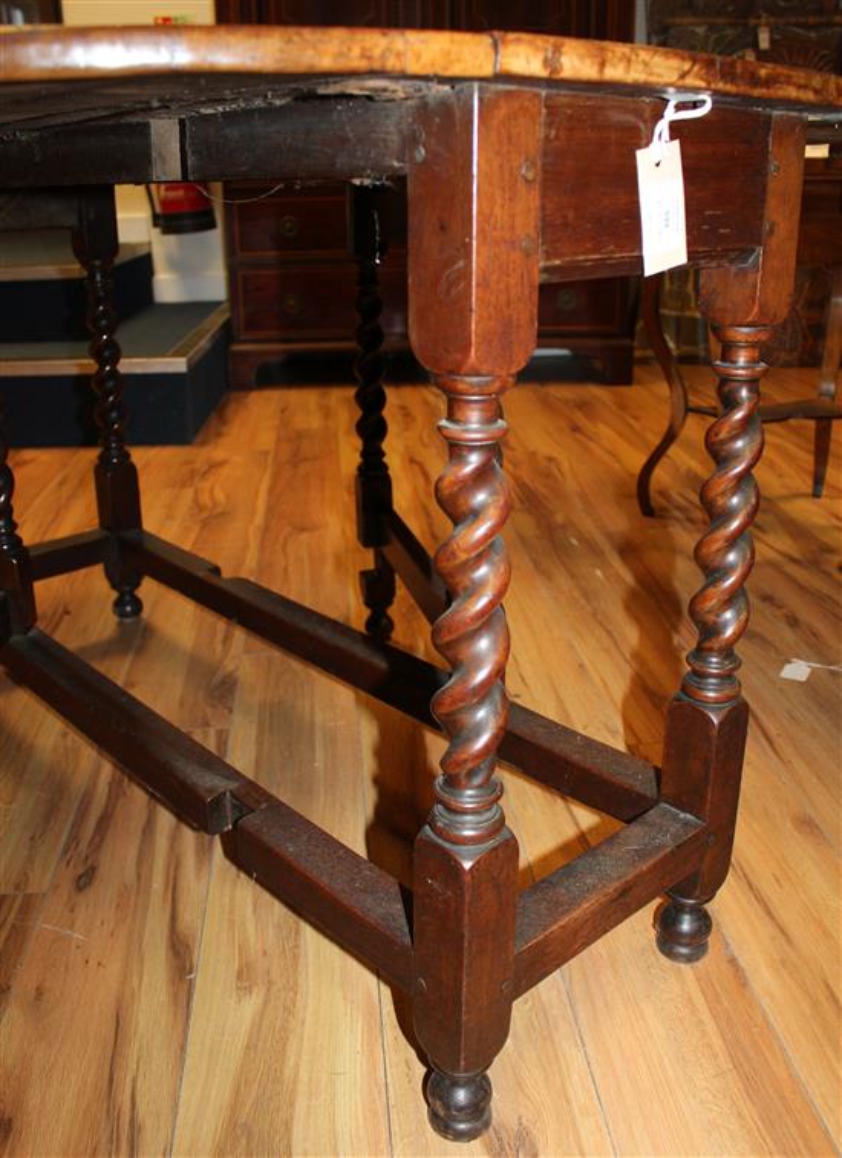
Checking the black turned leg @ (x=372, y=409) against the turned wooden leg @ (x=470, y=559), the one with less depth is the turned wooden leg.
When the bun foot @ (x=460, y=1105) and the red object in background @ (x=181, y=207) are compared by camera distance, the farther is the red object in background.
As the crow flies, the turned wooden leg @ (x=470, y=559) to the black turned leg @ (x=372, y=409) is 3ft.
